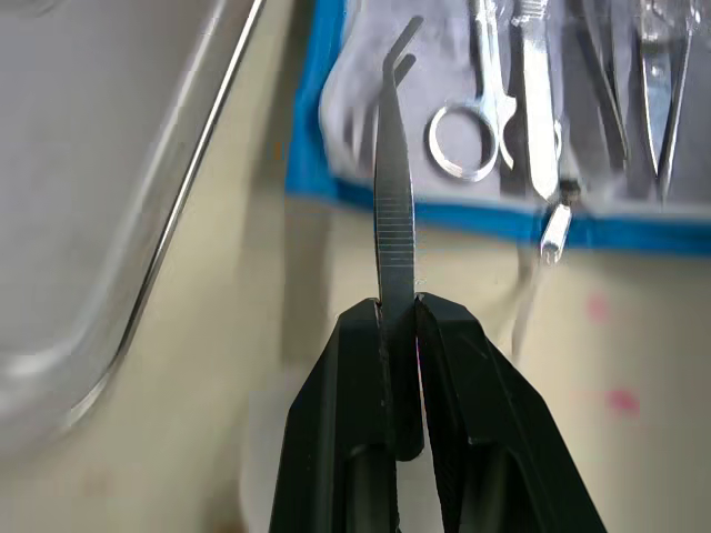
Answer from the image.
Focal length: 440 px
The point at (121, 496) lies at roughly 14 cm from the camera.
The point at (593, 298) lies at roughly 14 cm from the camera.
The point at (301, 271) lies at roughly 15 cm from the camera.
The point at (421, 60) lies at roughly 14 cm from the camera.
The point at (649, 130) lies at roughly 14 cm from the camera.
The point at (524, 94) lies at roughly 14 cm from the camera.
